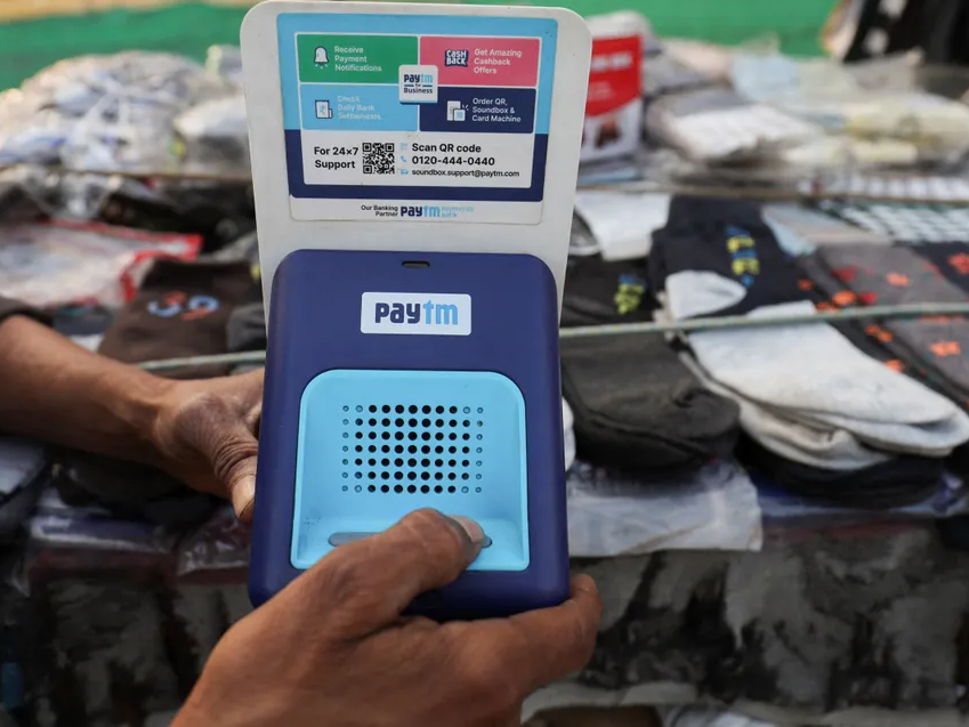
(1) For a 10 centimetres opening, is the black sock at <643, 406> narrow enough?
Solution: yes
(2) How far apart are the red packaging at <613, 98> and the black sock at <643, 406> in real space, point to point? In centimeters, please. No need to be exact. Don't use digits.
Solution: forty-five centimetres
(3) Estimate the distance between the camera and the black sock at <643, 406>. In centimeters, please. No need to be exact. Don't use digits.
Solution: fifty-eight centimetres
